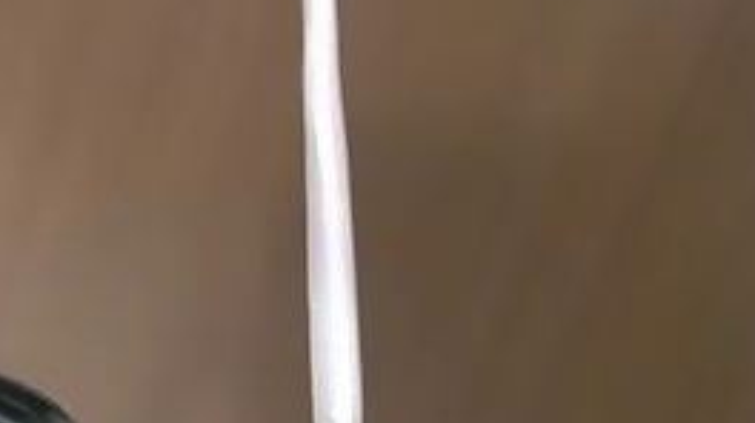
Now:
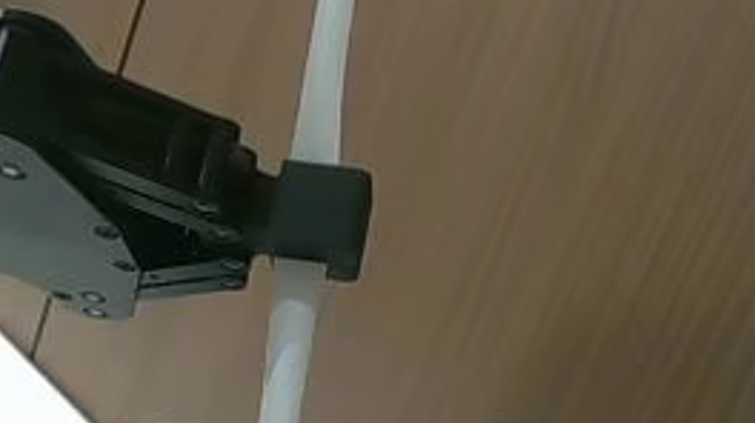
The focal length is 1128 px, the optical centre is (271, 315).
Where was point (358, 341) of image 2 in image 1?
[138, 165]
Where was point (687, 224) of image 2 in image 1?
[462, 35]
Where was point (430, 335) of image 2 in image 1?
[210, 156]
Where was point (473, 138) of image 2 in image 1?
out of view
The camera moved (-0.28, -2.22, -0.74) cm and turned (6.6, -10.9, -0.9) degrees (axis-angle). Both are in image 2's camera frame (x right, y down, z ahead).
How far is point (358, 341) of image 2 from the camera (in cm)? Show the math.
Match in image 1: (138, 165)
Lens distortion: small
Corrected for the turn = (138, 165) rotated by (-6.6, 10.9, 0.9) degrees = (355, 296)
Parallax in y = 296 - 341 = -45 px
Pixels from centre = 296 - 315 = -19 px
Depth = (focal length × move down - pixels from centre × move ahead) / parallax = (1128 × (-2.22) - (-19) × (-0.74)) / (-45) = (-2504.16 - 14.06) / (-45) = -2518.22 / (-45) = 56.0 cm
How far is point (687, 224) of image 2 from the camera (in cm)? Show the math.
Match in image 1: (462, 35)
Lens distortion: small
Corrected for the turn = (462, 35) rotated by (-6.6, 10.9, 0.9) degrees = (690, 164)
Parallax in y = 164 - 224 = -60 px
Pixels from centre = 164 - 315 = -151 px
Depth = (focal length × move down - pixels from centre × move ahead) / parallax = (1128 × (-2.22) - (-151) × (-0.74)) / (-60) = (-2504.16 - 111.74) / (-60) = -2615.9 / (-60) = 43.6 cm
